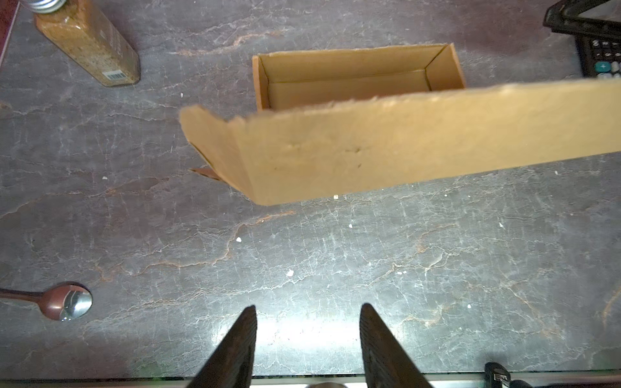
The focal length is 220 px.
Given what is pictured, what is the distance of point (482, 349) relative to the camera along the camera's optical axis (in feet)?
0.981

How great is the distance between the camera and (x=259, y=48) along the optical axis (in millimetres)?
342

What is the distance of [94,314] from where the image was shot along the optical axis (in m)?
0.259

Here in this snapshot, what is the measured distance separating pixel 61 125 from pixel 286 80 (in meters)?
0.309

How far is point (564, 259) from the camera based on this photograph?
0.334 meters

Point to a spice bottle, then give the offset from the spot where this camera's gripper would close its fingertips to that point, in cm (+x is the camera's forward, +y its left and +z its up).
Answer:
[87,44], offset (14.8, 24.4, 20.5)

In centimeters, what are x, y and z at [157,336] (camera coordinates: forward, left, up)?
(26.2, 18.1, -16.2)

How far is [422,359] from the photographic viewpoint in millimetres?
289

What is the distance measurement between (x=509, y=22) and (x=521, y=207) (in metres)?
0.323

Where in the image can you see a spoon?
(64,304)

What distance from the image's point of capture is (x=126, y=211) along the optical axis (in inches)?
11.11

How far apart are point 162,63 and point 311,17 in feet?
0.797

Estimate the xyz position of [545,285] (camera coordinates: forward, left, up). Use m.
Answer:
(0.324, -0.353, -0.129)

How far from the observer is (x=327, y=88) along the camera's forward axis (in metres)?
0.340

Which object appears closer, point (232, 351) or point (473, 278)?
point (232, 351)

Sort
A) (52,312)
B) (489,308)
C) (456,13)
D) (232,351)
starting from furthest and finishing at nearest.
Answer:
(456,13), (489,308), (52,312), (232,351)

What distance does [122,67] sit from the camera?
0.922 feet

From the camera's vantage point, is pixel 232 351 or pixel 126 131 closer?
pixel 232 351

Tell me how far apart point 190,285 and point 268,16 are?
0.392 m
